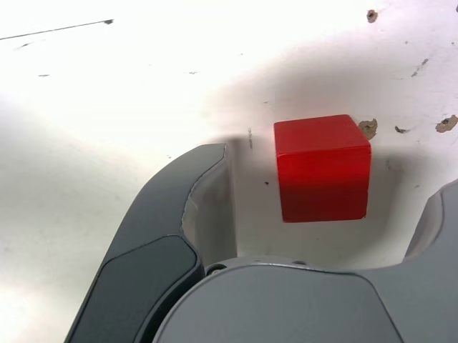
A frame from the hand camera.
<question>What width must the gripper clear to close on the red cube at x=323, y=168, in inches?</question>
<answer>1.6in</answer>
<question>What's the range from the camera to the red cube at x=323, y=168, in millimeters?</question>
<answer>123mm</answer>
